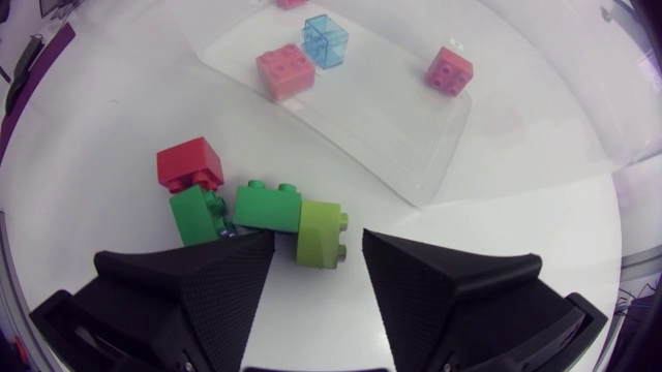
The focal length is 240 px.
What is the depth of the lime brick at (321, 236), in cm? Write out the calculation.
Actual size ≈ 3.1 cm
Edges: (319, 268), (325, 202)
Size in the image = √((325 − 319)² + (268 − 202)²) = 66 px
Distance = focal length × actual size ÷ size in the image = 240 × 3.1 ÷ 66 = 11.3 cm
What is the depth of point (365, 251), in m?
0.113
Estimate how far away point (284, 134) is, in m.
0.154
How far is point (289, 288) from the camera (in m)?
0.124
